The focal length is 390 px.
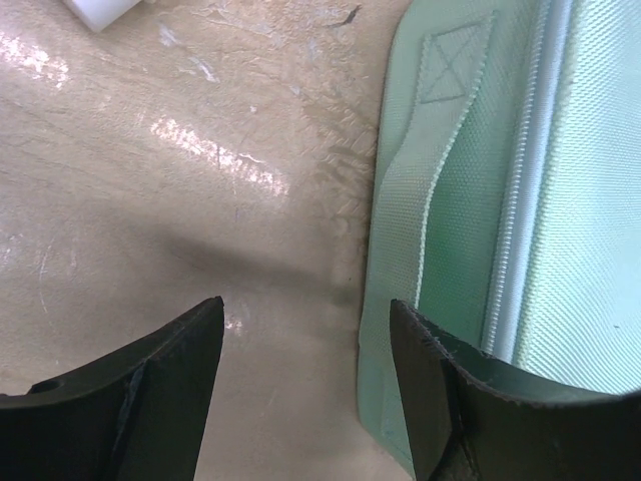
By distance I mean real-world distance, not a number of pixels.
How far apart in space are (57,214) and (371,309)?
133mm

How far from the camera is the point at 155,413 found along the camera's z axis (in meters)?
0.09

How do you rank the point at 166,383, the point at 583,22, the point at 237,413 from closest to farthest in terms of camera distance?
the point at 166,383, the point at 583,22, the point at 237,413

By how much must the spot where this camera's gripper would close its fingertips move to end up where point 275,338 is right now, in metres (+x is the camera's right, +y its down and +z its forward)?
(-0.017, 0.021, 0.041)

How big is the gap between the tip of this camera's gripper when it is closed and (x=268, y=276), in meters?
0.04

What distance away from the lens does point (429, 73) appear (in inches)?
6.25

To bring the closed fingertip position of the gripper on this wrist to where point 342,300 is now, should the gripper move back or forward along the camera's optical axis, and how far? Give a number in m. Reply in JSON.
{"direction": "forward", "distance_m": 0.055}

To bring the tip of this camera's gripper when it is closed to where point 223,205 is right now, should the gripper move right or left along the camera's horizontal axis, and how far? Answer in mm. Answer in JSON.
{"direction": "left", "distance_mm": 36}

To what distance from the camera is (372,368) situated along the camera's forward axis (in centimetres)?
19.5

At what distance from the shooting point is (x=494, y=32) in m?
0.13

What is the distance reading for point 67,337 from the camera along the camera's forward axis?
14.7cm

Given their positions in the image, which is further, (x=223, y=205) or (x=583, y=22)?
(x=223, y=205)

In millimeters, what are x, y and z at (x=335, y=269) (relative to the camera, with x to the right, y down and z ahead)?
(4, 13, 198)

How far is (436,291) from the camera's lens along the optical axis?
0.15 meters

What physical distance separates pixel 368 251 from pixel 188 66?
118 mm

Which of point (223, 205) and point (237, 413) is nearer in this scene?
point (223, 205)

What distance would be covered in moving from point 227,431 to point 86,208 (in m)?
0.12

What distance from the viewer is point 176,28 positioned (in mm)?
144

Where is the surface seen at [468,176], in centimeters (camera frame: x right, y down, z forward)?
(5.1, -2.4, 14.0)

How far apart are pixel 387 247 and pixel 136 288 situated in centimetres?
10.4

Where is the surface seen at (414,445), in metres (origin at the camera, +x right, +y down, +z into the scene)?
(0.025, 0.059, 0.113)

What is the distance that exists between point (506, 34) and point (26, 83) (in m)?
0.16

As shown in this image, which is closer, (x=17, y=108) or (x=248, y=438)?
(x=17, y=108)

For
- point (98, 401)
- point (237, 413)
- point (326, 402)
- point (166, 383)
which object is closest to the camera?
point (98, 401)

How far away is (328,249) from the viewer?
19.3 centimetres

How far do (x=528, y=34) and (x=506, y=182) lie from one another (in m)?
0.05

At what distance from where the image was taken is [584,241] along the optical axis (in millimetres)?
135
